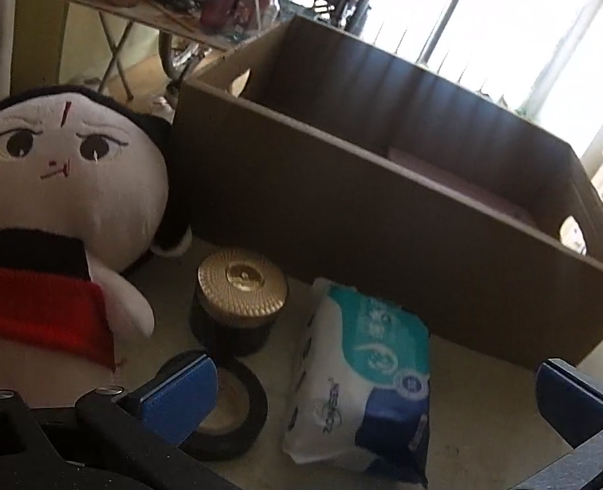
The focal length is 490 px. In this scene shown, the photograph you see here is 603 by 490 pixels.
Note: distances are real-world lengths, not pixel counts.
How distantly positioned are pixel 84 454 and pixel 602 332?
1.232 ft

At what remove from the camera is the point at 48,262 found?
0.729 ft

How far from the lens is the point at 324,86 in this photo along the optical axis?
0.546 metres

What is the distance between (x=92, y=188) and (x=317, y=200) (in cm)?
15.0

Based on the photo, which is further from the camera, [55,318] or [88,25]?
[88,25]

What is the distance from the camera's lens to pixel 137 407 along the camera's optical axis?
0.337ft

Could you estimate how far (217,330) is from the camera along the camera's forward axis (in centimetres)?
29.3

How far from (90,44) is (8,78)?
0.336 m

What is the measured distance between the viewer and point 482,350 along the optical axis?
1.233 feet

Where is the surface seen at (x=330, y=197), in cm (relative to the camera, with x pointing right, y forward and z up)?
(1.9, 32.9, 3.1)

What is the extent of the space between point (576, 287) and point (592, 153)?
1.518 meters

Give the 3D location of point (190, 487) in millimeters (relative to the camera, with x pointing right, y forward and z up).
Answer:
(-18, 68, -36)

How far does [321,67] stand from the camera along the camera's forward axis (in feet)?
1.757

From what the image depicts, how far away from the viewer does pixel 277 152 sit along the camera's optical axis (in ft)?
1.042

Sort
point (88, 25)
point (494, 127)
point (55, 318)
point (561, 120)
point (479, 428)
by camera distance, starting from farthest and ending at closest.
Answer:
point (561, 120) → point (88, 25) → point (494, 127) → point (479, 428) → point (55, 318)

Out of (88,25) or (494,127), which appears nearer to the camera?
(494,127)

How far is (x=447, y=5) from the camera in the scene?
6.621ft

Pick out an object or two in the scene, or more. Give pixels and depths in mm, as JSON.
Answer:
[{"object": "open cardboard box", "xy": [408, 233], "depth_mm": 330}, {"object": "gold lid", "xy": [242, 303], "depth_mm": 288}, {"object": "plush doll", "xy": [51, 220], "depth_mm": 233}, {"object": "cluttered folding table", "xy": [165, 1], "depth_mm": 948}]
